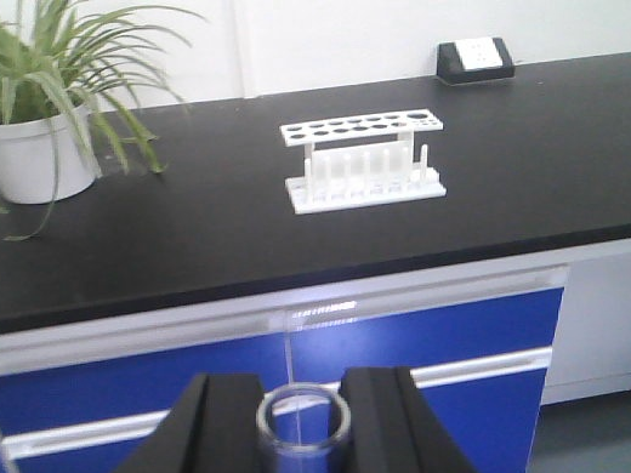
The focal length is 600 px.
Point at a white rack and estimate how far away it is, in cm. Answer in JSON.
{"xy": [369, 175], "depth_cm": 85.1}
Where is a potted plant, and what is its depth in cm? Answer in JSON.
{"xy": [46, 72], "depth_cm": 77.6}
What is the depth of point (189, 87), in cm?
126.9
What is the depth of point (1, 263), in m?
0.751
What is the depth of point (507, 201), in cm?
81.7
